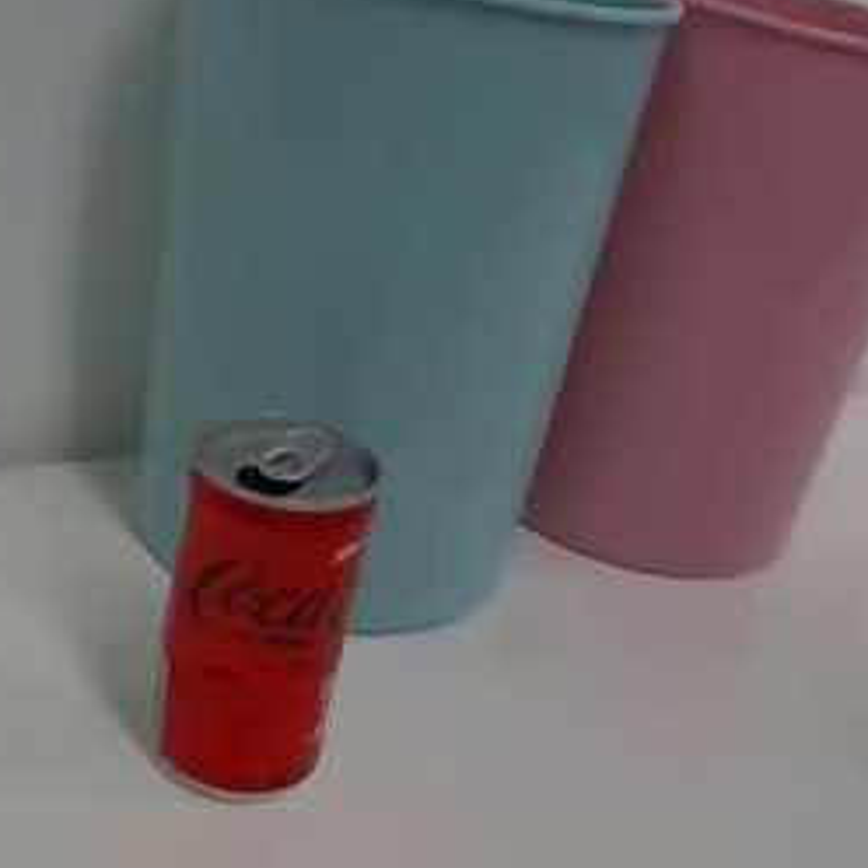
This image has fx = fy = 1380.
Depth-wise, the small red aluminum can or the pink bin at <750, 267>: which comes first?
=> The small red aluminum can
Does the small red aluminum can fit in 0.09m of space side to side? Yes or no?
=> Yes
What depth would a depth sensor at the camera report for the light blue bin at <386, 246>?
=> About 0.423m
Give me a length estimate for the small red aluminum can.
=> About 0.109m
